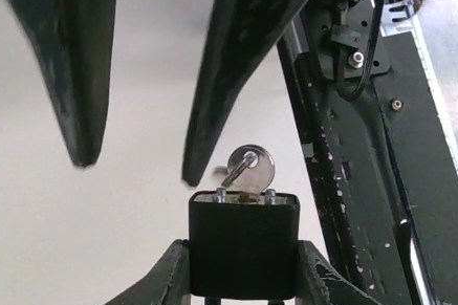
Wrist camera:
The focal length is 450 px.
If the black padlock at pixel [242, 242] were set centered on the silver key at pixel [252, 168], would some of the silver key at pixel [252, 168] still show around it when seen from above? no
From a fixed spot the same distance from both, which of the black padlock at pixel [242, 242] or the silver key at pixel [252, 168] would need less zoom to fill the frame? the black padlock
